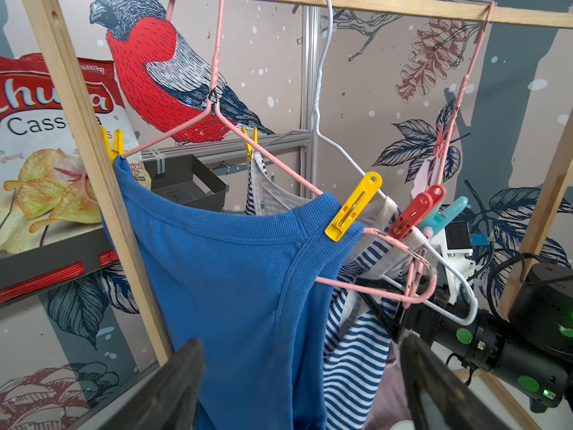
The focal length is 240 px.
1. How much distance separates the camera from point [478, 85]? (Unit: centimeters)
Around 46.3 centimeters.
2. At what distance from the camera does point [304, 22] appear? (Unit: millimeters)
Around 640 millimeters.
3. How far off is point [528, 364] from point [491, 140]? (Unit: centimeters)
Around 42.6 centimeters.
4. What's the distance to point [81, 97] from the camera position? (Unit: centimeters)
Around 21.3 centimeters.
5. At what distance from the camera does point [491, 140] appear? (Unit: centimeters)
Around 47.6 centimeters.
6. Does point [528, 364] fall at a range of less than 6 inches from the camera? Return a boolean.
False
